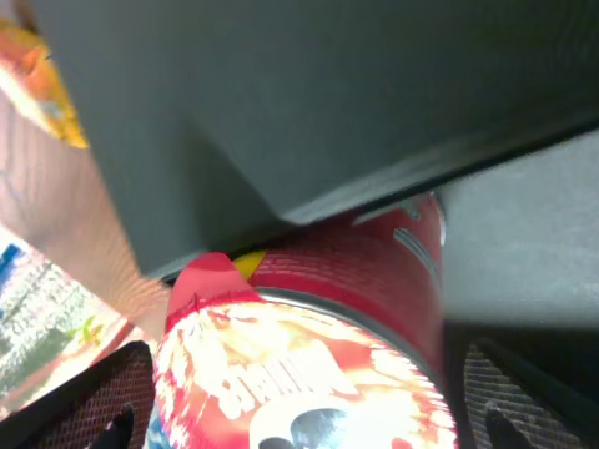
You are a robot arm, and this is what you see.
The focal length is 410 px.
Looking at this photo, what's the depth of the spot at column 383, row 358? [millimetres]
Somewhere near 77 millimeters.
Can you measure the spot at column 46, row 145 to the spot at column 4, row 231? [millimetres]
Roughly 762 millimeters in a straight line.
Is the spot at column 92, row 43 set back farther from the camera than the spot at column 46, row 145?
No
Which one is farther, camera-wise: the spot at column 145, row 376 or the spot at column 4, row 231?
My answer is the spot at column 4, row 231.
